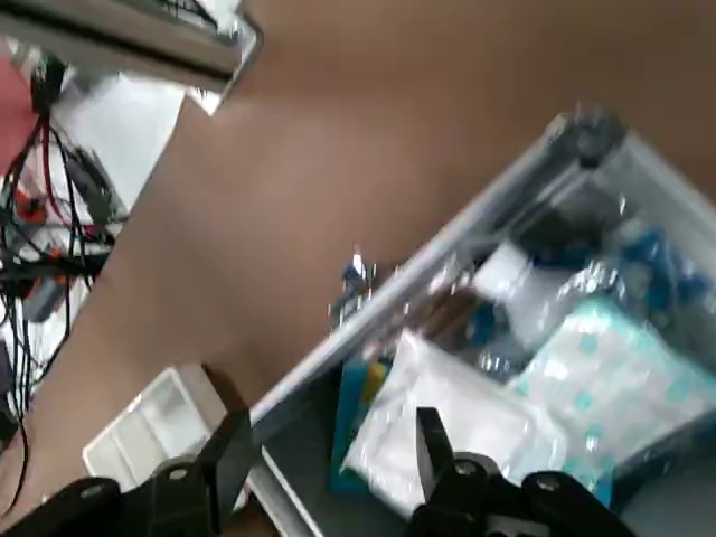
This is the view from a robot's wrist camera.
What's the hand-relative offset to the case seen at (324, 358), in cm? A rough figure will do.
1 to the left, then 0 up, then 6 forward
